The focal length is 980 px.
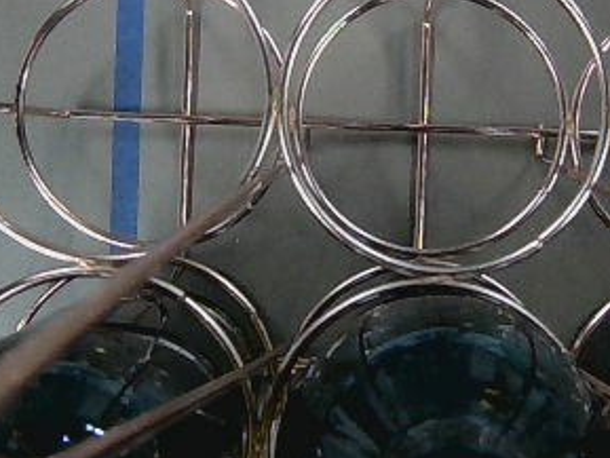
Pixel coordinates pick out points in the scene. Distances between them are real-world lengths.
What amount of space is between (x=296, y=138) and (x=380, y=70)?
4.1 cm

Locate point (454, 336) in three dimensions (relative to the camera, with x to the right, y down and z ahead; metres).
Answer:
(0.031, 0.022, 0.199)

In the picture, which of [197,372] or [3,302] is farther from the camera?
[3,302]

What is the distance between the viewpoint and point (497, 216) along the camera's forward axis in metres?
0.358

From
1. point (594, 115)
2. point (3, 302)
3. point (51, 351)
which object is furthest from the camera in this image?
point (3, 302)

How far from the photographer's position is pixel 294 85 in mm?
362

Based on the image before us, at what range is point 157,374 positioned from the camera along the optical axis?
0.222m

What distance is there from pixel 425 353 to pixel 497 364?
1.5 centimetres

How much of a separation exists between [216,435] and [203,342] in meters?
0.042

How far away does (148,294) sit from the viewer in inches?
11.52

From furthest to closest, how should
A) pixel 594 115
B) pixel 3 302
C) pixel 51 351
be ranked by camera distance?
pixel 3 302 > pixel 594 115 > pixel 51 351

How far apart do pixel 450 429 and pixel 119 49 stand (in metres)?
0.230

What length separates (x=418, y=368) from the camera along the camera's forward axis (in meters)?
0.196

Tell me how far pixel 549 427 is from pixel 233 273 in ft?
0.626

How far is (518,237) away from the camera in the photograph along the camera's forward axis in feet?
1.168

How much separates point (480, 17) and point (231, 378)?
181mm

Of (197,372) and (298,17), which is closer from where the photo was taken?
(197,372)

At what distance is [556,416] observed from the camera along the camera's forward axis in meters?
0.195

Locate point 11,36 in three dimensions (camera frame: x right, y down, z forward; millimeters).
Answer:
(-108, -72, 370)

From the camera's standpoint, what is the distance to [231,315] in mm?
365

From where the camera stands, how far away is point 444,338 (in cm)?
19.9

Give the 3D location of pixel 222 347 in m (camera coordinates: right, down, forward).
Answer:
(-0.021, 0.031, 0.263)
